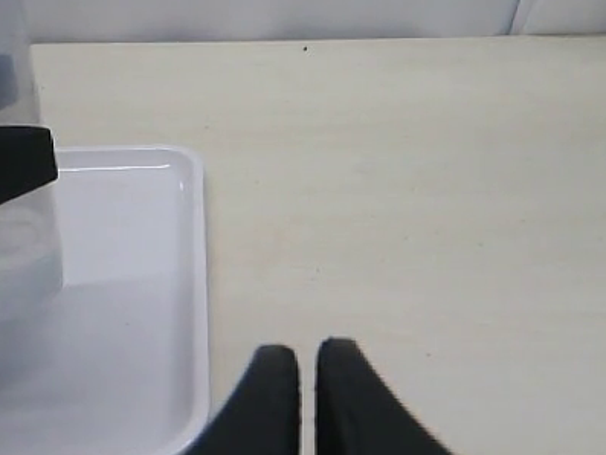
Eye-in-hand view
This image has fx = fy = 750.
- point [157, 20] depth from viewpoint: 27.6 in
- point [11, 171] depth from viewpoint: 10.9 in
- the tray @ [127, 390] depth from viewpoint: 14.1 in
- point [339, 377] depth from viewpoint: 4.0 in
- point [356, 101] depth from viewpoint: 24.8 in
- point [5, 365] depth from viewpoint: 14.5 in
